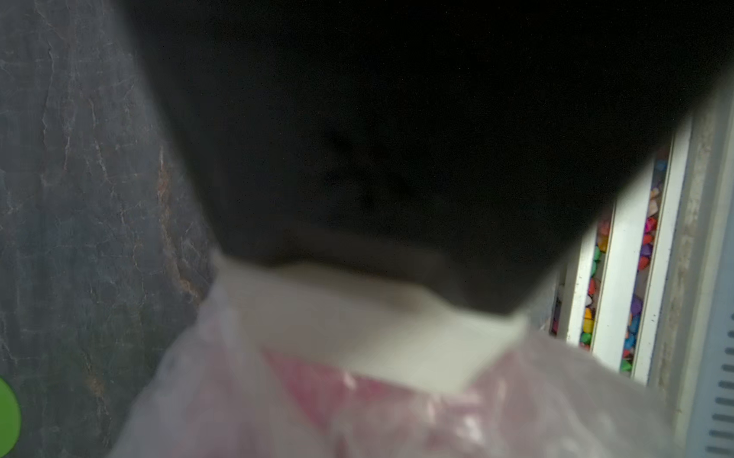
Distance (the point at column 122, row 336, the point at column 676, row 190) (inches) = 16.3
the point at column 87, row 196 range from camera (inches) = 8.5
the point at column 88, row 20 → the point at column 87, row 196 length (inches) = 4.9
range the point at column 116, row 374 to the point at column 71, row 38 (inches) = 9.7
the point at column 647, row 374 camera depth (inches) = 8.3
the point at column 71, row 38 camera distance (inches) = 8.1
the point at column 676, row 190 camera range (inches) = 7.9
depth at the point at column 116, row 374 (inches) = 9.0
